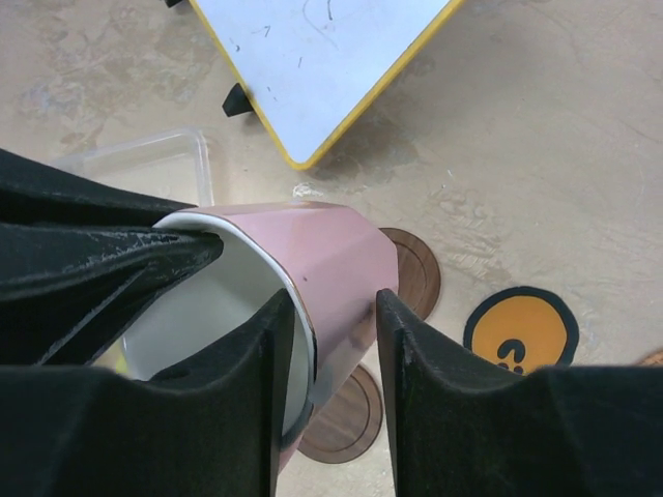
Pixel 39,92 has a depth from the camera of 439 mm.
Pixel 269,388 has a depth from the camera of 98 mm.
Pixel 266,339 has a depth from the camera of 99 mm.
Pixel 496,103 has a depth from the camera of 347 mm.
